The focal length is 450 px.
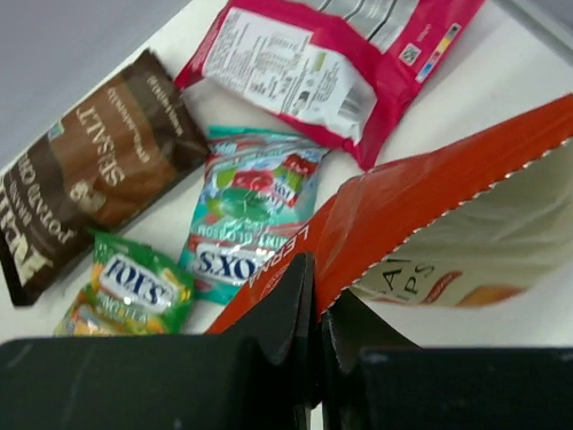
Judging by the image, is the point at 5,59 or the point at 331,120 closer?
the point at 331,120

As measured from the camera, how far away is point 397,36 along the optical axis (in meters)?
0.385

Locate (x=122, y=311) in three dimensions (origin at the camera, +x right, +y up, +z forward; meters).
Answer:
(-0.149, -0.087, 0.422)

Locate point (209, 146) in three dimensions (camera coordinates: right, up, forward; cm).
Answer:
(-7.5, 6.8, 44.8)

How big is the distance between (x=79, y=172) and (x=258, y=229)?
0.200 m

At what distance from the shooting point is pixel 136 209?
473mm

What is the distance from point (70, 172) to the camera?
47.2 centimetres

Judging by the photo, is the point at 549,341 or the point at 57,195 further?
the point at 57,195

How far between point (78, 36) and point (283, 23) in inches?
11.44

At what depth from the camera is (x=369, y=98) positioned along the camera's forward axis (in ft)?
1.239

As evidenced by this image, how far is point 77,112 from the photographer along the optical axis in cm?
49.8

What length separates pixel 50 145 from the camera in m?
0.493

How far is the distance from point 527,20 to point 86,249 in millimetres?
483

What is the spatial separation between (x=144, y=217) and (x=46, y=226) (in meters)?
0.094

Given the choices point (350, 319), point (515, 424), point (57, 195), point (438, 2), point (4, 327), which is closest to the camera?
point (515, 424)

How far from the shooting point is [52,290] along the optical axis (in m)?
0.518

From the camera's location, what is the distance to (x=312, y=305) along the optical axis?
0.101 metres
